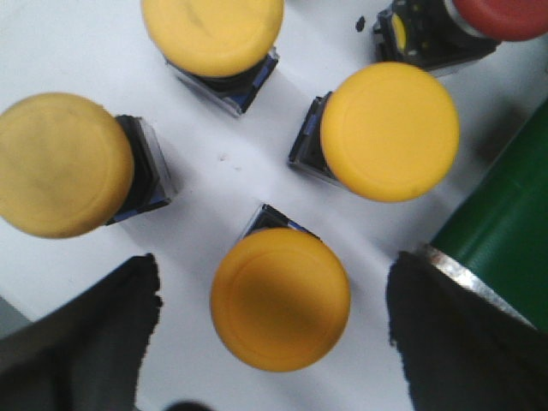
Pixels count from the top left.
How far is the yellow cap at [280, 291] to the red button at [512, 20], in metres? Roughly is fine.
My estimate is 0.10 metres.

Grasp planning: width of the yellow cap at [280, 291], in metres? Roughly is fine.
My estimate is 0.04 metres.

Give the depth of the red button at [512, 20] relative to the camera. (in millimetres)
About 116 millimetres from the camera.

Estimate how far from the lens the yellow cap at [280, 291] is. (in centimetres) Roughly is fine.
Roughly 11 centimetres from the viewpoint.

